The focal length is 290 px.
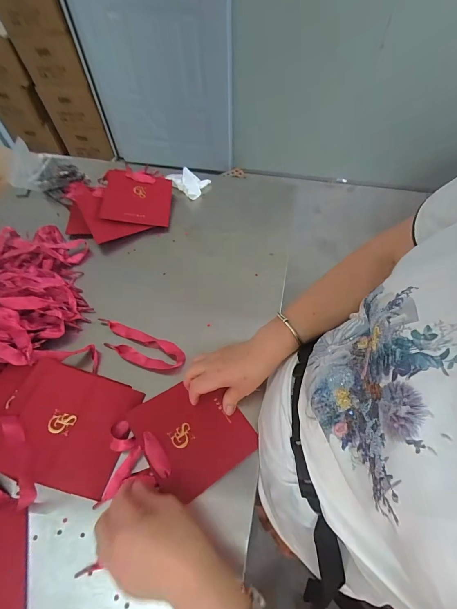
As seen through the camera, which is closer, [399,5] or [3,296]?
[399,5]

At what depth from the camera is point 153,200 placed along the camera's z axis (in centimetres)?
64.9

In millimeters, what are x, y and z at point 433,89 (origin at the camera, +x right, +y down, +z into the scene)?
(289, -304, 406)

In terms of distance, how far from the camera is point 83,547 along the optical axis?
1.122 feet

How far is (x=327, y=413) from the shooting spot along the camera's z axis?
25.7 cm

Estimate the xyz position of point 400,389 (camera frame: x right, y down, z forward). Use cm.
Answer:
(11.3, 5.6, 18.8)

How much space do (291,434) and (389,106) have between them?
480mm

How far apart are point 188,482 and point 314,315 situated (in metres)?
0.263

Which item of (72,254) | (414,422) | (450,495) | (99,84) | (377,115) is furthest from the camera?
(99,84)

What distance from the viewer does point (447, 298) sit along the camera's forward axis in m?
0.188

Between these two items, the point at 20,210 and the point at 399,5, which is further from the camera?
the point at 20,210

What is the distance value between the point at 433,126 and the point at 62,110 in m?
2.234

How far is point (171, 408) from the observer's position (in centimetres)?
41.7

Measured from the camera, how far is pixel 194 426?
40.5cm

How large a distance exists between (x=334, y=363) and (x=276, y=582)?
92.6 cm

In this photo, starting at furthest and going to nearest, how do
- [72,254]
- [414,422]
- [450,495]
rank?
[72,254] > [414,422] > [450,495]

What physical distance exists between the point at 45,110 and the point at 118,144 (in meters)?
0.461

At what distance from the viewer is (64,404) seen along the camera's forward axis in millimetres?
400

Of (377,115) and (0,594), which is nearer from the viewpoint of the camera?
(0,594)

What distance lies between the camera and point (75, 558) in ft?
1.103

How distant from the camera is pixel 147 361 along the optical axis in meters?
0.462

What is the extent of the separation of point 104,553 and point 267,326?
29.6 centimetres

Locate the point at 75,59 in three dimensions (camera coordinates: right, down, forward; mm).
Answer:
(-844, -1352, 1588)
